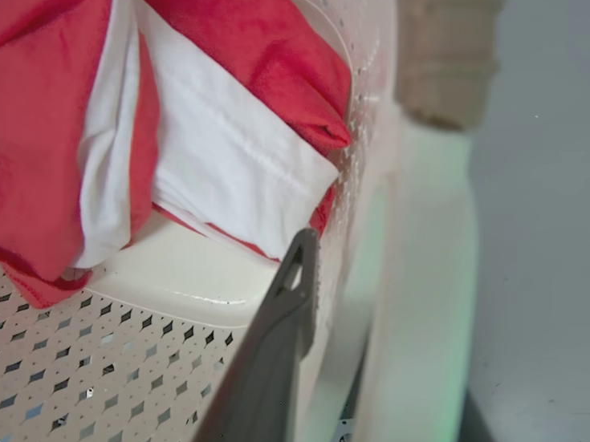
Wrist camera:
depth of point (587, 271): 44.2 cm.
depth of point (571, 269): 44.3 cm.
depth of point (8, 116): 16.8 cm.
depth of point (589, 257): 43.9 cm.
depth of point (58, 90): 16.5 cm.
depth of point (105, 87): 16.9 cm.
